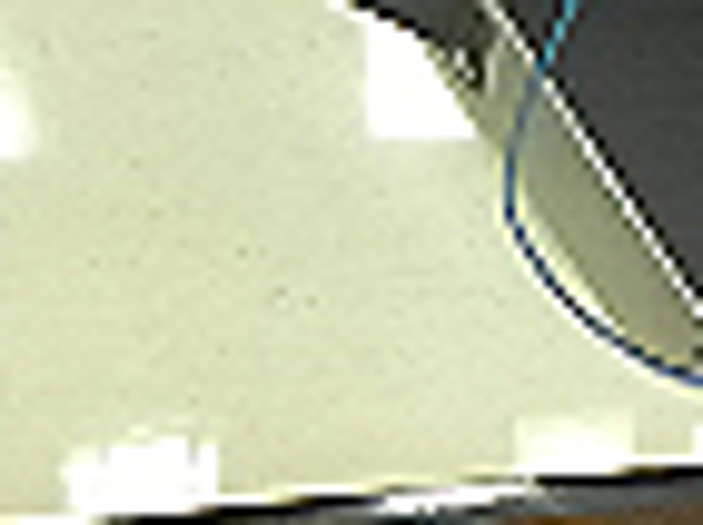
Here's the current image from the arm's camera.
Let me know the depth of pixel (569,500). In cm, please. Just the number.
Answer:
80.5
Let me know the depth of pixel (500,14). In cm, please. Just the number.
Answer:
35.3
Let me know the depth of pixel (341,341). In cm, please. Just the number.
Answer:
74.8
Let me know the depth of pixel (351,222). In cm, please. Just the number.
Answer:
71.6
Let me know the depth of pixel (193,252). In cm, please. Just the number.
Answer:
72.3
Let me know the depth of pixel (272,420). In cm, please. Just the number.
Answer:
77.1
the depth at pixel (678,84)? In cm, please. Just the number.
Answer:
36.2
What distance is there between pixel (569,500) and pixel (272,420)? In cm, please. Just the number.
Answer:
27.6
